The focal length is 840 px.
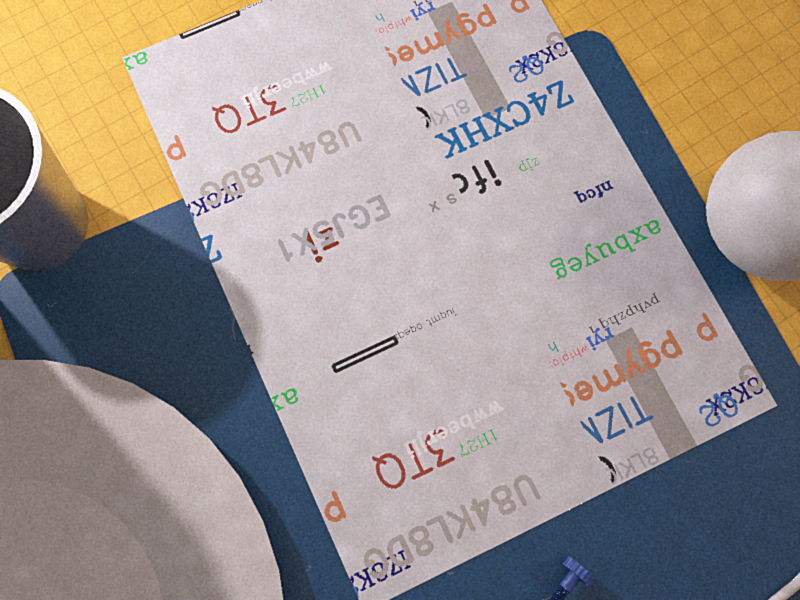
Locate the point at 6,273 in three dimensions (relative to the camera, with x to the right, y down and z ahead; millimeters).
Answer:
(-190, -13, 404)

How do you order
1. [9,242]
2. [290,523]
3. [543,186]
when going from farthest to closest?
[543,186] → [290,523] → [9,242]

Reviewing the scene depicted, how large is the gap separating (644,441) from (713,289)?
81 millimetres

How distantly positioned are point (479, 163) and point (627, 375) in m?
0.125

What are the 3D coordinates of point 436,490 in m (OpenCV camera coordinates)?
(0.016, 0.086, 0.378)

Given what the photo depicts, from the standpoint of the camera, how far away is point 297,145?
419 millimetres

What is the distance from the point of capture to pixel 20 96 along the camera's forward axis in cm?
42.6

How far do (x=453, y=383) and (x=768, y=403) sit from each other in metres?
0.146

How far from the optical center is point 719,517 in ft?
1.231

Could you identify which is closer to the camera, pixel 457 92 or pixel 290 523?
pixel 290 523

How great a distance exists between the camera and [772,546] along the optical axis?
37.2 centimetres

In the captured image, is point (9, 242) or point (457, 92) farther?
point (457, 92)

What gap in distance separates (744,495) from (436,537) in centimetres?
14.0

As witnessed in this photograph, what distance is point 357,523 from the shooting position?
0.375m

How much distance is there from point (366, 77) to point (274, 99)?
0.048m

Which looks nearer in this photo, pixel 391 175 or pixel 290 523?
pixel 290 523

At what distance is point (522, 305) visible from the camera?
39.9 centimetres

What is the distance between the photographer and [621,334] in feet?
1.296

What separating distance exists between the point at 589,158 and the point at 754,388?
0.442ft

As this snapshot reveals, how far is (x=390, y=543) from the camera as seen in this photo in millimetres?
373

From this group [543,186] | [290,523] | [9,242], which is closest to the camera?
[9,242]

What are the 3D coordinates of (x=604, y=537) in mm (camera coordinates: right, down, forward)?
(91, 106, 373)

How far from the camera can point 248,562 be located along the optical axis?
1.176 ft
